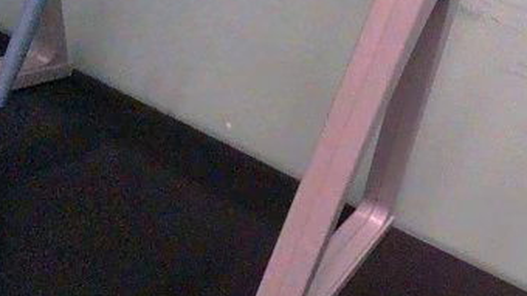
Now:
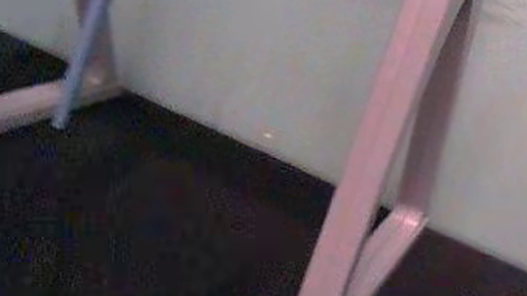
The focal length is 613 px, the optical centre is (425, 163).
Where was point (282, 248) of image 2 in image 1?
[239, 244]
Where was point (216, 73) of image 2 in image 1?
[174, 56]
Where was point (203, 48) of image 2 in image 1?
[161, 29]
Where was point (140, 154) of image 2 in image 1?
[87, 138]
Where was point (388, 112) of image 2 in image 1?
[358, 104]
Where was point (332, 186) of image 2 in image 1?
[294, 179]
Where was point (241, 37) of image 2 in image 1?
[202, 20]
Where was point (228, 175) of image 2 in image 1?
[183, 165]
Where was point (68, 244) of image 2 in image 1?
[2, 233]
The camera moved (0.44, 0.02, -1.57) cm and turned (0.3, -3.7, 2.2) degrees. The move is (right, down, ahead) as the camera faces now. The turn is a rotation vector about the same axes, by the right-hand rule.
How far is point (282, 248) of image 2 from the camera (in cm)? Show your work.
Same point in image 1: (239, 244)
Lens distortion: small
Corrected for the turn = (239, 244) rotated by (-0.3, 3.7, -2.2) degrees = (285, 252)
Disparity in y = 252 - 248 = 4 px, too small to triangulate
Depth ≈ 39.1 cm
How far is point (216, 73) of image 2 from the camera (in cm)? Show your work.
Same point in image 1: (174, 56)
Lens distortion: small
Corrected for the turn = (174, 56) rotated by (-0.3, 3.7, -2.2) degrees = (216, 71)
Disparity in y = 71 - 73 = -2 px, too small to triangulate
Depth ≈ 48.5 cm
